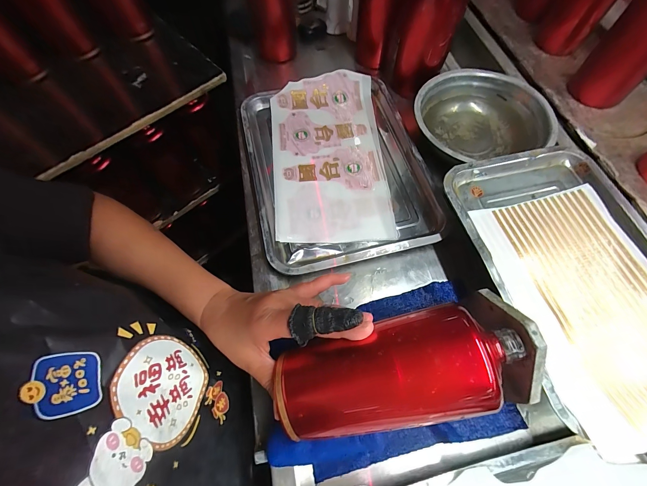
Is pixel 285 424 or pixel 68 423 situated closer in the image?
pixel 68 423

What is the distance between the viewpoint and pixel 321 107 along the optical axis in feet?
1.638

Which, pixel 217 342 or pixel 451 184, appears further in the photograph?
pixel 451 184

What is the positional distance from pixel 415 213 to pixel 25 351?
40.3 cm

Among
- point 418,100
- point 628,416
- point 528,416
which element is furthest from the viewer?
point 418,100

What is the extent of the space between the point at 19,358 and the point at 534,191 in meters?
0.514

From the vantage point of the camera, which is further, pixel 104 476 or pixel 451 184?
pixel 451 184

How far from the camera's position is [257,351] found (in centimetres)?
25.4

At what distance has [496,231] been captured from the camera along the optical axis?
1.126 ft

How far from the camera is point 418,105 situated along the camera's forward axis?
433 millimetres

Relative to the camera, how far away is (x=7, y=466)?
0.456 feet

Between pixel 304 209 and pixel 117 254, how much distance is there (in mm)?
227

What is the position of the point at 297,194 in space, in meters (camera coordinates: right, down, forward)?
(-0.039, -0.072, 0.420)

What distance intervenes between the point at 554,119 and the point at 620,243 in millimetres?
204

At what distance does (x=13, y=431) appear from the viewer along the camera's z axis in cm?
14.7

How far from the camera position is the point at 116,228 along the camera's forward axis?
1.021ft

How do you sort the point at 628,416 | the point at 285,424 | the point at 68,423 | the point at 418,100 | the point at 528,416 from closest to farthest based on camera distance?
the point at 68,423 < the point at 285,424 < the point at 628,416 < the point at 528,416 < the point at 418,100

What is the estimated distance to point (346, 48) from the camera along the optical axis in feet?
1.907

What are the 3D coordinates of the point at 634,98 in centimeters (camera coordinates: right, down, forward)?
(52.2, -24.1, 47.2)

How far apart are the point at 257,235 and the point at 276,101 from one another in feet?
0.845

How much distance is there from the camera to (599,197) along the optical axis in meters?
0.356

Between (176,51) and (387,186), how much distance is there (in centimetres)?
52.9

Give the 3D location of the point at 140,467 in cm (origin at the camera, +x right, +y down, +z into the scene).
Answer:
(-12.5, 15.3, 19.2)
